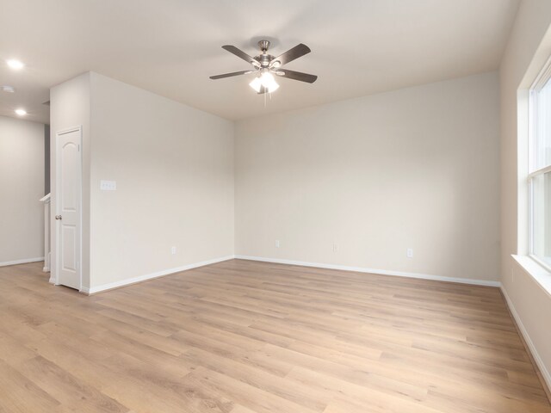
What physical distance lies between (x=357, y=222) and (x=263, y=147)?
2263mm

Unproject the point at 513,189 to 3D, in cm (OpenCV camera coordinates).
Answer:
(223, -16, 283)

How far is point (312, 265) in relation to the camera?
5.19 meters

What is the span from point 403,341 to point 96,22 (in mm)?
3746

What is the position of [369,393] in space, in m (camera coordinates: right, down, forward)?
(0.54, 1.07, 1.73)

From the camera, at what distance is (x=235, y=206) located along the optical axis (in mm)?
6105

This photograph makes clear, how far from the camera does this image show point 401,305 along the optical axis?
317 cm

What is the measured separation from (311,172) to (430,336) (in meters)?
3.27

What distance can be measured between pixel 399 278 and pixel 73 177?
4.62 metres

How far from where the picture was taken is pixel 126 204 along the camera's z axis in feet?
13.5

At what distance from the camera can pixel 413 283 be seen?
4020 mm

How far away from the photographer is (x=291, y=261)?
5.40 meters

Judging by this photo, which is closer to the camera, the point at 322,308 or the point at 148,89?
the point at 322,308

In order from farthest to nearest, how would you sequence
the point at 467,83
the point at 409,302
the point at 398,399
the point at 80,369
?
1. the point at 467,83
2. the point at 409,302
3. the point at 80,369
4. the point at 398,399

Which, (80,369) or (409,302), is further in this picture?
(409,302)

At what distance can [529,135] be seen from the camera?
2.56 m

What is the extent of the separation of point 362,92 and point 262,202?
2.58 metres

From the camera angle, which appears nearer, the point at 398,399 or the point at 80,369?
the point at 398,399

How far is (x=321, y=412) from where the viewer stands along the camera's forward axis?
5.15ft

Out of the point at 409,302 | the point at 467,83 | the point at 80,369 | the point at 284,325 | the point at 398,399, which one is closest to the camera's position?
the point at 398,399

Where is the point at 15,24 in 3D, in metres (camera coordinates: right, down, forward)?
(-2.31, -1.62, 2.69)

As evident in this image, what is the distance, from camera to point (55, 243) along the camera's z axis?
13.6 feet

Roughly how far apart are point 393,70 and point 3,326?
4.90 meters
